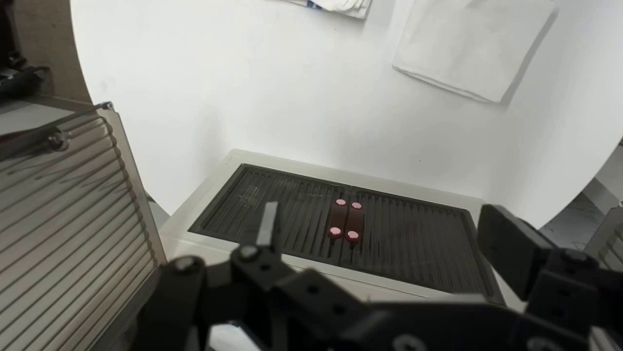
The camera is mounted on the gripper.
Give the 3D distance separating the point at (545, 48) and the ribbed door seen at (73, 219). Reply in plain English. They're about 60.0 cm apart.
Tell me the distance between the point at (572, 163) and the point at (419, 74). Reply in plain English. Just about 28.7 cm.
distance from the point at (354, 127) to the point at (306, 160)? Reply in plain English. About 10.9 cm apart.
How far do you reckon the point at (346, 120) is from the point at (223, 175)? Reply in plain English. Somewhere around 22.3 cm.
Checking: how far is the ribbed door seen at (73, 219) from my camera right now? Reply in plain English. The depth is 28.5 cm.
Figure out whether the point at (419, 74) or the point at (306, 160) is nearer the camera. Reply in plain English. The point at (419, 74), by the look of it.
